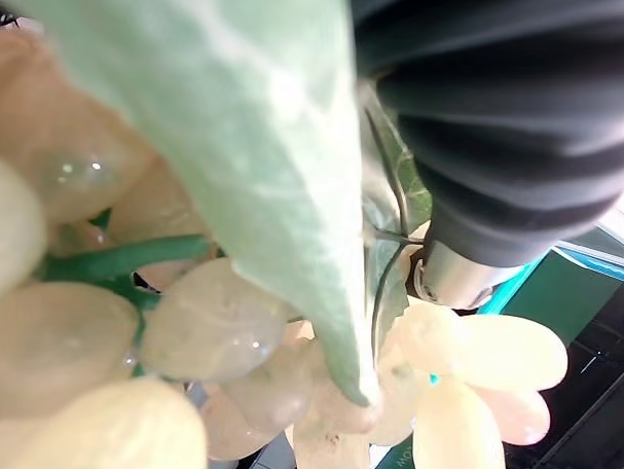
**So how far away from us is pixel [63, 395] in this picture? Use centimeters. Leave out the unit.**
6.1

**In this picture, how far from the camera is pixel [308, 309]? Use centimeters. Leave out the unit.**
7.5

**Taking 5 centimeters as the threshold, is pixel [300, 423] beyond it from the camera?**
yes

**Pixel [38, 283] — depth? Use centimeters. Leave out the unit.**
6.6

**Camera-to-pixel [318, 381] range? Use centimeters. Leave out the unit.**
9.0

